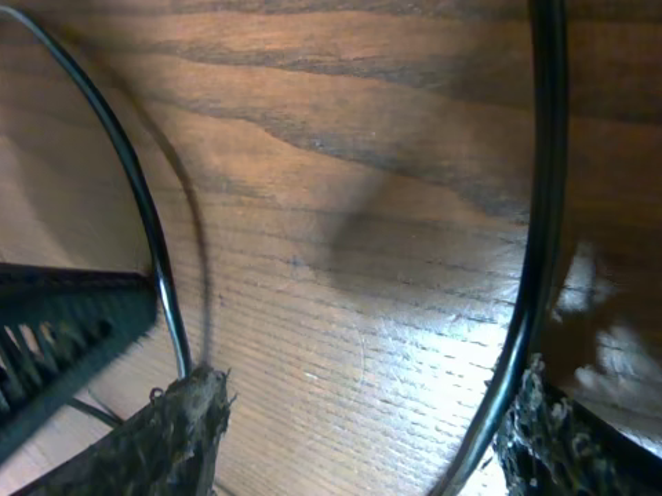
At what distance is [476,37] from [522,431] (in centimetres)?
7.6

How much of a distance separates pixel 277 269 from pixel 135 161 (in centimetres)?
6.3

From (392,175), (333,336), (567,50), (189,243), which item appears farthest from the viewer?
(189,243)

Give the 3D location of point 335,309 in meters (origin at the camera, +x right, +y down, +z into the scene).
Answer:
(0.001, 0.016, 0.116)

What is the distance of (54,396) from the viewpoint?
5.47 inches

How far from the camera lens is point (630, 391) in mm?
79

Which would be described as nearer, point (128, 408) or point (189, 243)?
point (189, 243)

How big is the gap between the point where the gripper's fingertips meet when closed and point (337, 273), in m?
0.03

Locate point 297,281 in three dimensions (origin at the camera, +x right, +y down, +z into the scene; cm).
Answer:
(-0.9, 0.9, 12.2)

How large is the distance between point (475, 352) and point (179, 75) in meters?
0.10

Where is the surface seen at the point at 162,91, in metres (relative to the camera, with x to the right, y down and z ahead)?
(-0.048, -0.044, 0.128)

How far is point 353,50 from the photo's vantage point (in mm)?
90

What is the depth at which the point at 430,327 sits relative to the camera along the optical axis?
0.10 metres

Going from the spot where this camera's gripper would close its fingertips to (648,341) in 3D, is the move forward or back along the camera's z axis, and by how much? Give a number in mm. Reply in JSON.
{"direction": "back", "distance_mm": 20}

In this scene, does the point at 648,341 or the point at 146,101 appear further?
the point at 146,101

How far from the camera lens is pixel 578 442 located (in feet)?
0.23

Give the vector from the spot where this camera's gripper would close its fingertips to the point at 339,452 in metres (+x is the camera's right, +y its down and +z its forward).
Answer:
(-0.001, 0.027, 0.040)

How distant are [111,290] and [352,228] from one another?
9.0cm

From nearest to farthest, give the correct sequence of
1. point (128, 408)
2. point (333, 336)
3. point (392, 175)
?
point (392, 175) < point (333, 336) < point (128, 408)

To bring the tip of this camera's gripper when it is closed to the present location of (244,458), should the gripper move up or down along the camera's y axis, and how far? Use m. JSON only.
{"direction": "down", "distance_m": 0.045}

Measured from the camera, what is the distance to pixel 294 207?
11.3 centimetres

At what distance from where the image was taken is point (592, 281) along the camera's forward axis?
0.08 meters

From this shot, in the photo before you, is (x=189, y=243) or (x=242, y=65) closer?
(x=242, y=65)

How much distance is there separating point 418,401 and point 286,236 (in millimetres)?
54

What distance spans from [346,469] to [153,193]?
106 millimetres

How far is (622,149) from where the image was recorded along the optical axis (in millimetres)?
68

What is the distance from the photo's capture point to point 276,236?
12.0cm
